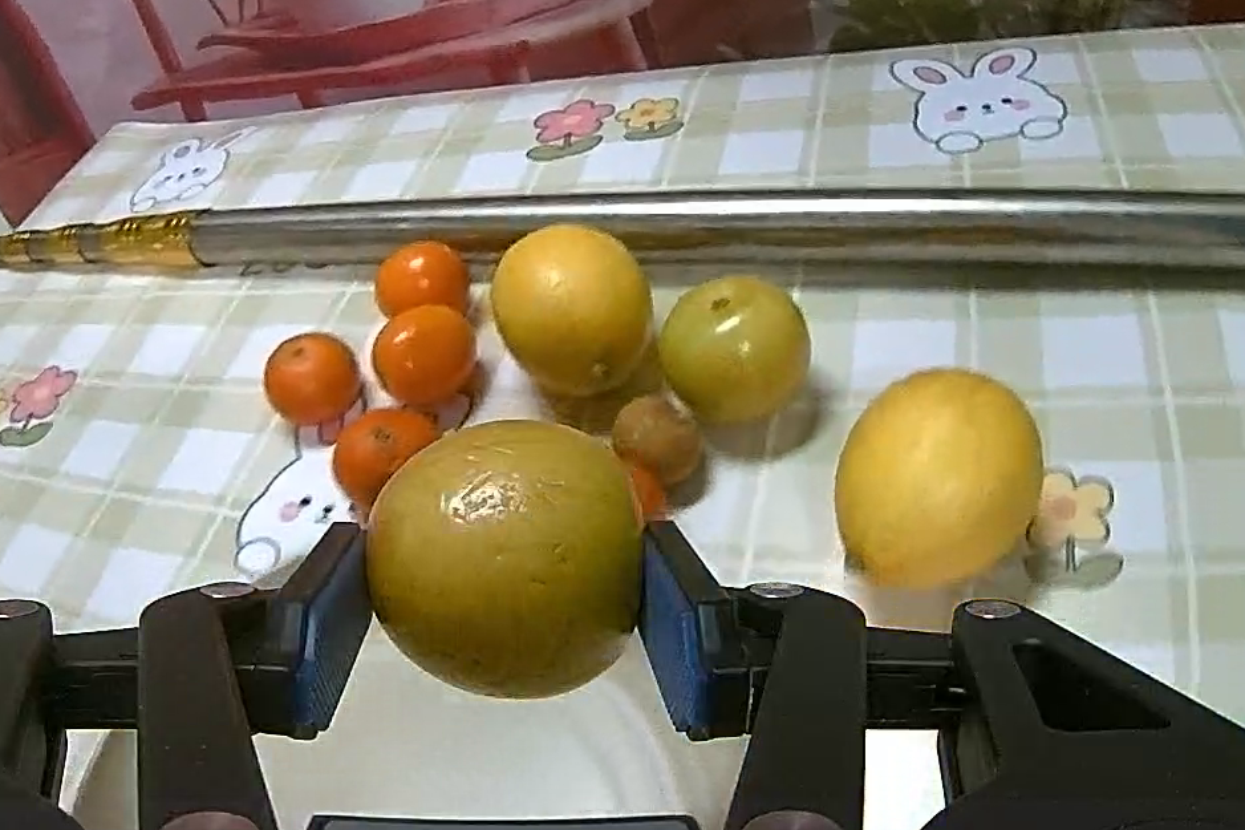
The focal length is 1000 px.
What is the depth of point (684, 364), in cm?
32.3
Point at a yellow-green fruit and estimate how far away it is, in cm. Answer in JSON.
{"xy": [506, 557], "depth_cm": 12.2}
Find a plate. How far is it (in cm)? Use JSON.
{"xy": [497, 769], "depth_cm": 25.9}
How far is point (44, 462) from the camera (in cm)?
44.5
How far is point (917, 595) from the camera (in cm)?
26.1
